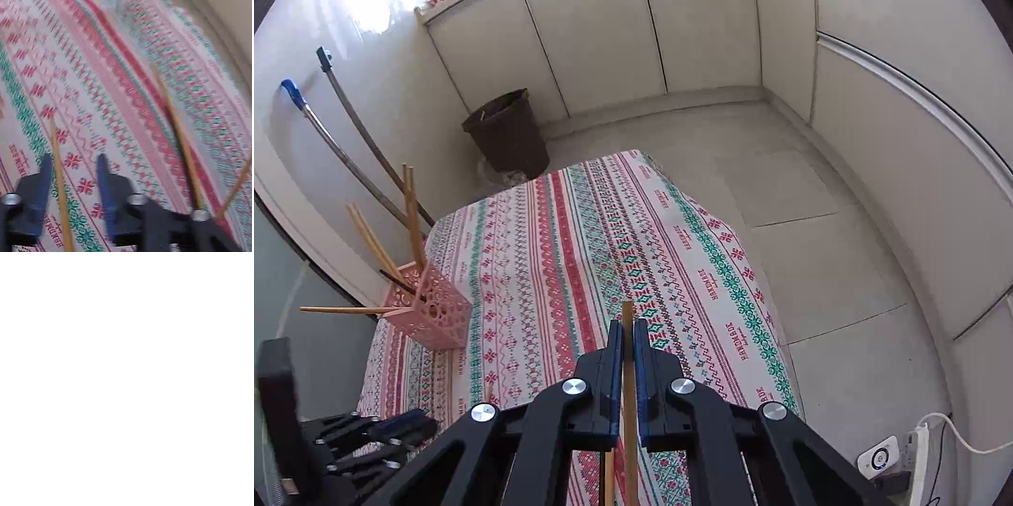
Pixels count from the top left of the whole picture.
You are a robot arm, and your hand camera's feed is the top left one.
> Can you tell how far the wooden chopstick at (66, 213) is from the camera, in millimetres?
Close to 179 mm.
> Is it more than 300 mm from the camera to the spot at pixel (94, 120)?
no
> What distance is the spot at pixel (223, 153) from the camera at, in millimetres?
The depth is 264 mm.
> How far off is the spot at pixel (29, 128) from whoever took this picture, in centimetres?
Close to 19.6 cm.
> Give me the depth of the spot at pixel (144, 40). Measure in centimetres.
28.7 cm, roughly.
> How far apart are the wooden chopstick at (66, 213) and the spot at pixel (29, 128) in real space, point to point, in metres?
~0.094 m
